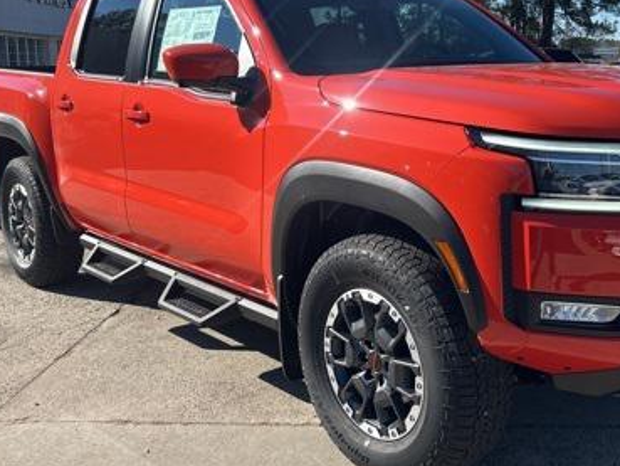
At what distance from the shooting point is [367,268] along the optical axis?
2867 mm

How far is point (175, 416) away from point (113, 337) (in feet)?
3.87

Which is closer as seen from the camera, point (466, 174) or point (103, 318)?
point (466, 174)

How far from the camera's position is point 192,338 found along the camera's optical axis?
15.5 feet

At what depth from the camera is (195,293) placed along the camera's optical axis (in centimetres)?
403

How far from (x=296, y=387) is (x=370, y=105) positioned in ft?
5.45

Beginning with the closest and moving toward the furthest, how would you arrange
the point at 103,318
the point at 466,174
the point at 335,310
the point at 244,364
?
the point at 466,174 < the point at 335,310 < the point at 244,364 < the point at 103,318

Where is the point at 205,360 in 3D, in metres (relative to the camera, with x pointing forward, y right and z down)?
(4.37, -0.54, 0.67)

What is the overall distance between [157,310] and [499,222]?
3267 mm

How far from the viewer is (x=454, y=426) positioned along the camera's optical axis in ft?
8.86

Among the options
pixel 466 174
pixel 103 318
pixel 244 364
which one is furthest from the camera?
pixel 103 318

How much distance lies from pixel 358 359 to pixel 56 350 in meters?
2.16

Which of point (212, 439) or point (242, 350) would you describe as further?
point (242, 350)

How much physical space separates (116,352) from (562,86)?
9.38 feet

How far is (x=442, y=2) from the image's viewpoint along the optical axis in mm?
4239

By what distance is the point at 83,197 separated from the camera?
4920 millimetres

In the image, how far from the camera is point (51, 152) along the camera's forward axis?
5.24m

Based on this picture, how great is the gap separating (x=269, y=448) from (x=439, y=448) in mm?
876

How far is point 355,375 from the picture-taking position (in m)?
3.10

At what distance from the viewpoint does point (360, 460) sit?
10.1 ft

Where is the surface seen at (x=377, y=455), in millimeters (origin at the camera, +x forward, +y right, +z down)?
(3011, 249, 812)

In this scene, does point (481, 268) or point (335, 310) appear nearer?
point (481, 268)

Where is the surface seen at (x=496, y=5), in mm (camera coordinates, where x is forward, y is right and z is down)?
(41133, 9633, -11738)
